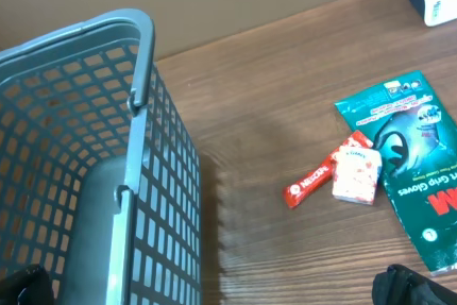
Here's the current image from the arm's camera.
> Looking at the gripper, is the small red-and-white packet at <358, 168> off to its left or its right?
Right.
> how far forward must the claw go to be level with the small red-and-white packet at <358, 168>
35.3 centimetres.
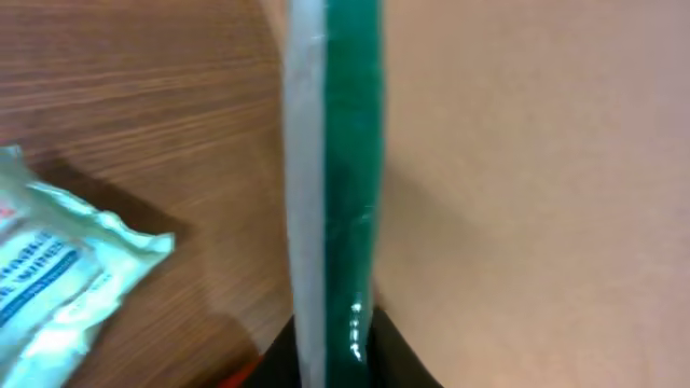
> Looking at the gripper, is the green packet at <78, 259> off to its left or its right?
Left.
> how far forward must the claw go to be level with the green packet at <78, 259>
4.0 centimetres.
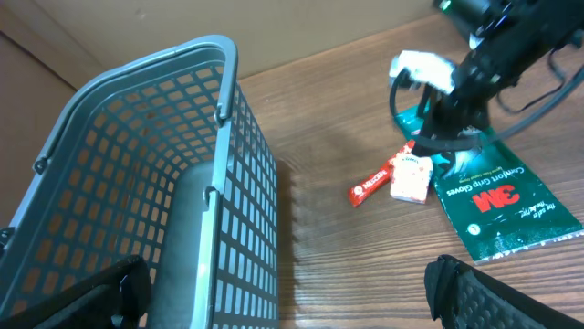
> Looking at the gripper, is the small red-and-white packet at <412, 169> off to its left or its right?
Right.
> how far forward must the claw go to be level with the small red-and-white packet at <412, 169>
35.6 centimetres.
